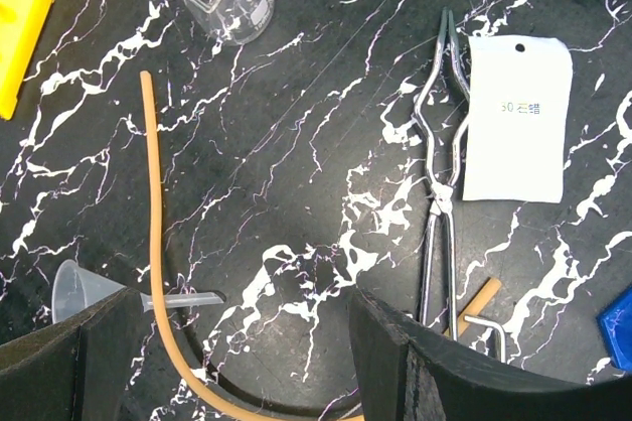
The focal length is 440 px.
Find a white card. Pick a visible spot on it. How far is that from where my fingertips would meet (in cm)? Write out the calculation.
Where the fingertips would meet: at (241, 298), depth ≈ 14.9 cm
White card: at (519, 64), depth ≈ 24.9 cm
Forward = object depth − fingertip depth = 24.9 − 14.9 = 10.0 cm
Right of the fingertips ≈ 15.5 cm
Down from the fingertips ≈ -12.2 cm
Total distance = √(forward² + right² + down²) = √(10.0² + 15.5² + (-12.2)²) = 22.1 cm
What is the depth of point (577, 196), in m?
0.26
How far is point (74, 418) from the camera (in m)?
0.10
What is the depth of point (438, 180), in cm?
27.1
